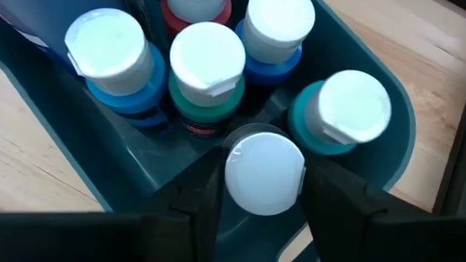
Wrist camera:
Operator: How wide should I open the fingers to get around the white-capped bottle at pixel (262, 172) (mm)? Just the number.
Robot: 25
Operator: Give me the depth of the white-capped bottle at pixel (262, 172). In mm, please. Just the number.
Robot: 89
